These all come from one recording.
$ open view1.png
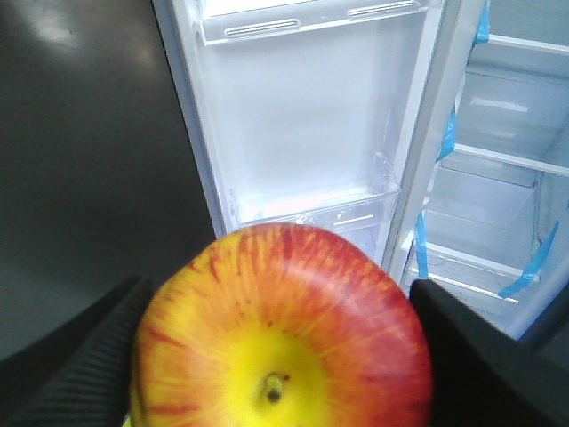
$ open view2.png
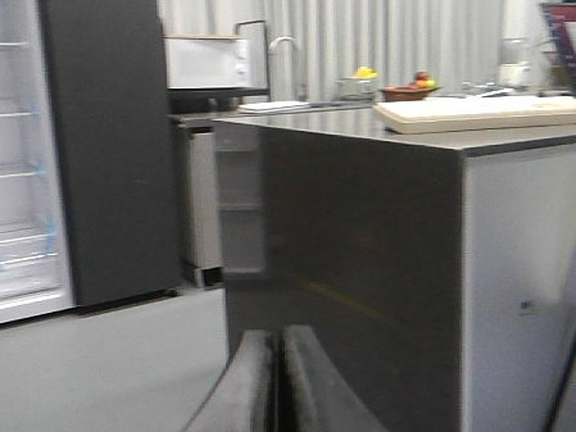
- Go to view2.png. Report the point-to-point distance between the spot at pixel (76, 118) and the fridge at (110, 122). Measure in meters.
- 0.144 metres
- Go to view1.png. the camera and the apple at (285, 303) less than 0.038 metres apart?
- nope
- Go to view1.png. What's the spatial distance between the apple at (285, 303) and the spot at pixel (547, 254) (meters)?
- 1.128 metres
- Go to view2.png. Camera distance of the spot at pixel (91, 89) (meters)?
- 2.599 metres
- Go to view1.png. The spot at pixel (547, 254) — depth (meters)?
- 1.033 metres
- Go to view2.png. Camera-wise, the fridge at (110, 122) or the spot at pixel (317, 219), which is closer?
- the spot at pixel (317, 219)
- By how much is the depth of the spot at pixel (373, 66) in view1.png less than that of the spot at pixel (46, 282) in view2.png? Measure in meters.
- 2.166 metres
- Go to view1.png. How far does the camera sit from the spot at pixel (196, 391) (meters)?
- 0.088 metres
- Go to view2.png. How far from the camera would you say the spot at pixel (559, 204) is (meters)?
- 1.426 metres
